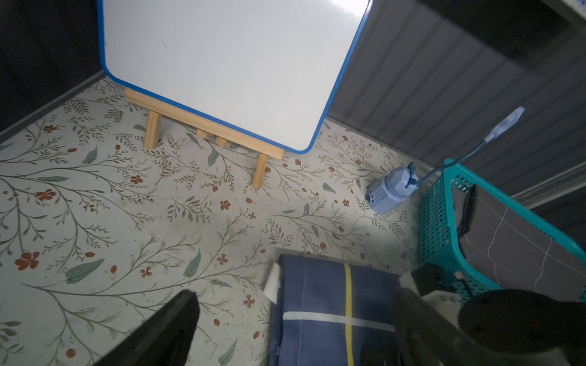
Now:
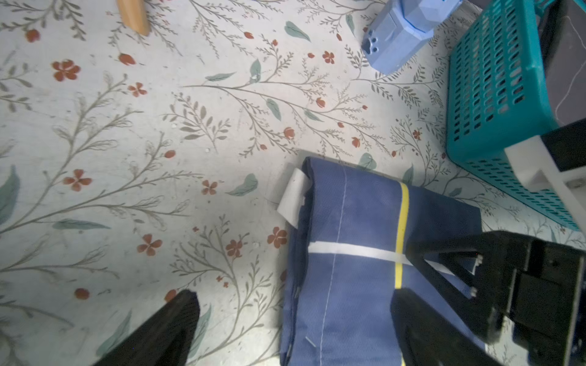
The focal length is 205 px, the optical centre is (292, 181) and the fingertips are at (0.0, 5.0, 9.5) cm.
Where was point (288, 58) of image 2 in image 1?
[324, 202]
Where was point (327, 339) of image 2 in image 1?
out of view
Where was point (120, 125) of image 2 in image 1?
[242, 233]
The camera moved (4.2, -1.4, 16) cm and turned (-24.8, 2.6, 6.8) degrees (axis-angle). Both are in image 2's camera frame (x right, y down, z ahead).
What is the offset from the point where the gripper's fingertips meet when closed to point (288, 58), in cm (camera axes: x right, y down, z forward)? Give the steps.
Match in image 1: (324, 202)
Lens distortion: small, but non-square pixels can throw off triangulation
Depth by eye ≈ 22.2 cm
Right of the camera ≈ -0.4 cm
Down from the camera ≈ -12.5 cm
From the fingertips = (right, down, depth) - fingertips = (-0.4, -12.5, 22.2) - (0.0, 5.0, 9.5) = (-0.4, -17.5, 12.7) cm
Between the fingers? no
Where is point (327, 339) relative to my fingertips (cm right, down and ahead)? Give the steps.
Match in image 1: out of view, so can't triangulate
Depth by eye ≈ 15.5 cm
Right of the camera ≈ 2.7 cm
Down from the camera ≈ 11.2 cm
From the fingertips = (right, down, depth) - fingertips = (2.7, 11.2, 15.5) - (0.0, 5.0, 9.5) = (2.7, 6.2, 6.0) cm
Between the fingers? no
